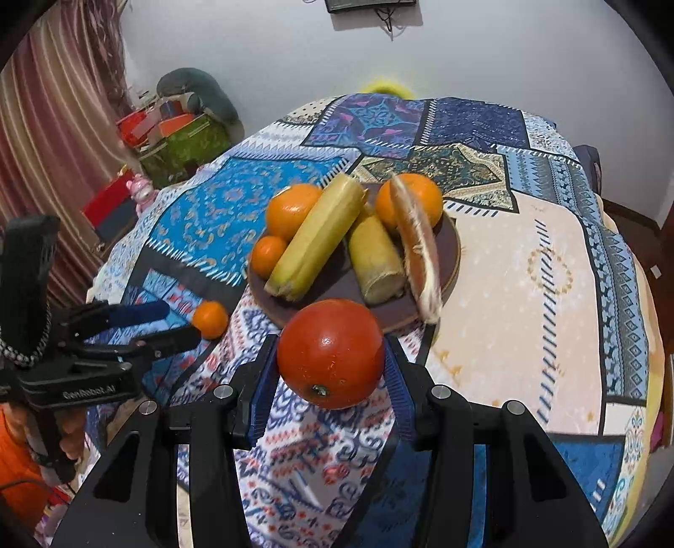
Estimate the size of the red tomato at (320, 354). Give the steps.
Physical size ~ 4.4 cm
Edge pixels: (276, 354), (384, 354)
Apparent size = 384 - 276 = 108 px
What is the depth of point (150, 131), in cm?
102.5
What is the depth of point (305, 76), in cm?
104.2
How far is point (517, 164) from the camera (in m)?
0.31
